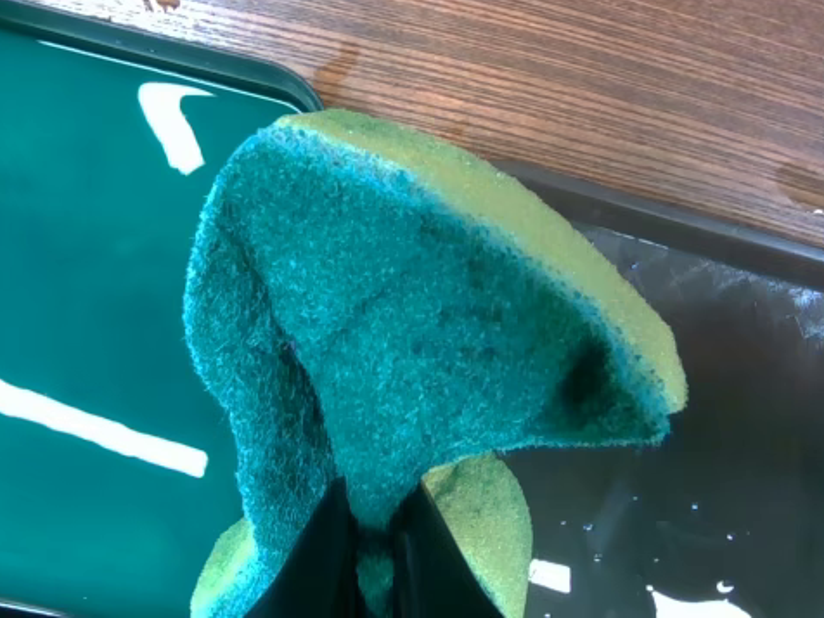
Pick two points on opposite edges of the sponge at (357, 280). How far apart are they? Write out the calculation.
Actual size ≈ 5.3 cm
Edges: (290, 117), (434, 466)
Size in pixels = sqrt((434 - 290)^2 + (466 - 117)^2) = 378 px
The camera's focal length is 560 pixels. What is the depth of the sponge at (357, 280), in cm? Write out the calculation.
Distance = focal length * actual size / size in pixels = 560 * 5.3 / 378 = 7.9 cm
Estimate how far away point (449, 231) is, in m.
0.07
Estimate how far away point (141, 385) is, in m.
0.23
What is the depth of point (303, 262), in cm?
7.7
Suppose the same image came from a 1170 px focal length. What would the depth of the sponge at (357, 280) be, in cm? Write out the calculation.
Distance = focal length * actual size / size in pixels = 1170 * 5.3 / 378 = 16.4 cm
